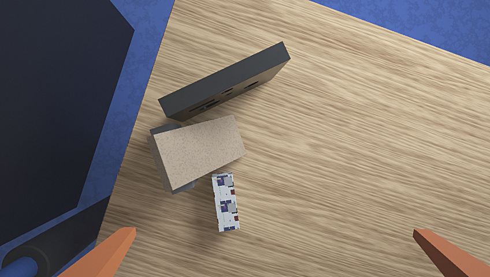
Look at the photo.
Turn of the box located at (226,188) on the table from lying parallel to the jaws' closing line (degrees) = 82
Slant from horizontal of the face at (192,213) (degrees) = 0
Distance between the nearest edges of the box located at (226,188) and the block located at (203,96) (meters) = 0.123
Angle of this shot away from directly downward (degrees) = 5
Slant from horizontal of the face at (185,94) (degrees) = 0
